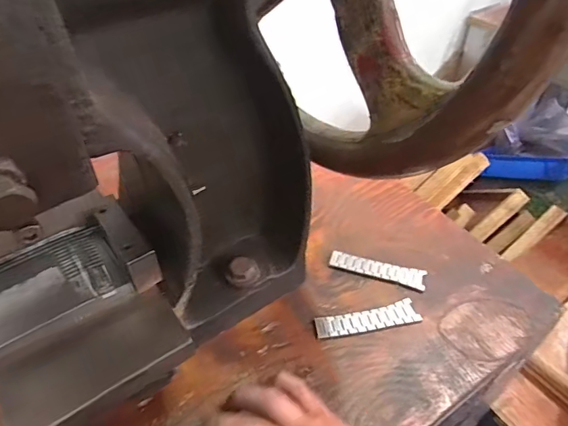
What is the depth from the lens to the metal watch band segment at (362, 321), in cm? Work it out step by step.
Edge pixels: (315, 329), (414, 309)
Actual size across the line of sight: about 8.8 cm
Size in the image = sqrt((414 - 315)^2 + (329 - 309)^2) = 101 px
Focal length: about 450 px
Distance = focal length * actual size / size in the image = 450 * 8.8 / 101 = 39.2 cm
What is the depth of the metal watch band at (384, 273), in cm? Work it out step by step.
Edge pixels: (329, 260), (423, 281)
Actual size across the line of sight: about 9.3 cm
Size in the image = sqrt((423 - 329)^2 + (281 - 260)^2) = 96 px
Distance = focal length * actual size / size in the image = 450 * 9.3 / 96 = 43.6 cm
